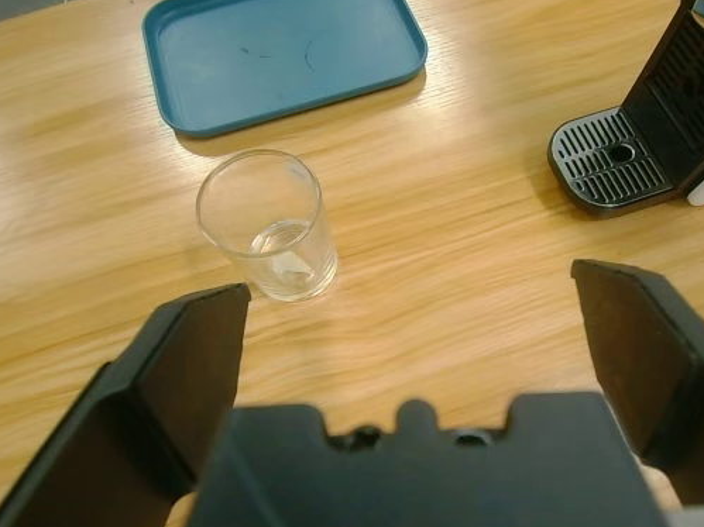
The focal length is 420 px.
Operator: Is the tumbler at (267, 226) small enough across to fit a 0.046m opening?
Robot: No
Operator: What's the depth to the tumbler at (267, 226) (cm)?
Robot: 31.5cm
